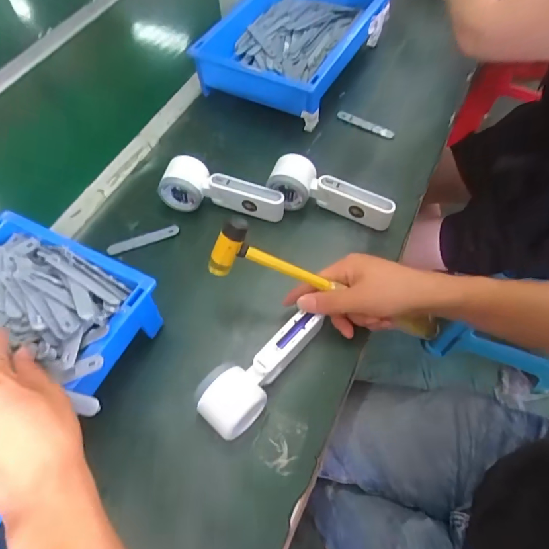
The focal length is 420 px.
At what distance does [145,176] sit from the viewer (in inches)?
24.30

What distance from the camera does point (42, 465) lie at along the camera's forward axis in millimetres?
279

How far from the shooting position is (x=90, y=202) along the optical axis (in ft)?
1.96

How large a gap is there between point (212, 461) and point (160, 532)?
0.07 metres

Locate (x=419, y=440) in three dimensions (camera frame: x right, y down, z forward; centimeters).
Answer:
(17.4, 19.8, 50.3)

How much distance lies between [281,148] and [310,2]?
0.34 metres

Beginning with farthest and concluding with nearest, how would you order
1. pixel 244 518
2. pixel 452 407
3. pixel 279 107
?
pixel 279 107, pixel 452 407, pixel 244 518

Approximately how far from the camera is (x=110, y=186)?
0.61 meters

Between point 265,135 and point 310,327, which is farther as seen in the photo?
point 265,135

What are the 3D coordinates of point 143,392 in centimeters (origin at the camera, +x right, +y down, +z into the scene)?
(-14.0, 12.6, 44.7)

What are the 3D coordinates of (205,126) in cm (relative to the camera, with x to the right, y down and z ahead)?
(-11.0, -23.7, 67.1)

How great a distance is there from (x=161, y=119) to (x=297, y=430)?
53.5 cm

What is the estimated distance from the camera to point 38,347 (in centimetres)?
38.6

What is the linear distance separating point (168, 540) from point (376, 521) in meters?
0.26

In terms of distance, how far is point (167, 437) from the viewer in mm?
424

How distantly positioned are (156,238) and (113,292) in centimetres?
15.2

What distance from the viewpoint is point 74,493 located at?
274 millimetres

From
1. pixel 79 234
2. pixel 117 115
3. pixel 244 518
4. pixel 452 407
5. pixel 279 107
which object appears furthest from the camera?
pixel 117 115

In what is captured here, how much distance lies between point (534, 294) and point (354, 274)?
0.18 metres

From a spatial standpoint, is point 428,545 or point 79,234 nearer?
point 428,545

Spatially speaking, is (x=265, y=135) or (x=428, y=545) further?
(x=265, y=135)

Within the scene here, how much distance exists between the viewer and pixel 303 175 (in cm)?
56.6

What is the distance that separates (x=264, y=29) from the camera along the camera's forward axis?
2.440 ft
